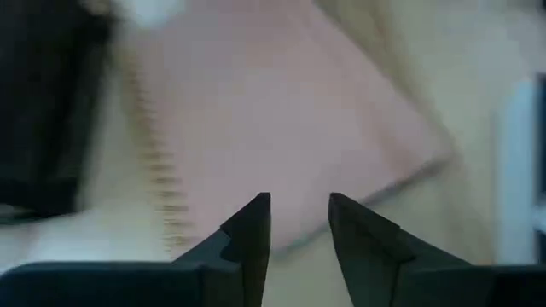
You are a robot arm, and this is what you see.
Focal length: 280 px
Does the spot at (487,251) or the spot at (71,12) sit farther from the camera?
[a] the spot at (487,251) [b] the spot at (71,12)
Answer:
b
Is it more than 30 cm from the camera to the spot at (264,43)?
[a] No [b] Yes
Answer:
a
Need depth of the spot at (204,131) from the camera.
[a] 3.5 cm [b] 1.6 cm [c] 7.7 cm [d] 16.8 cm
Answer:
d
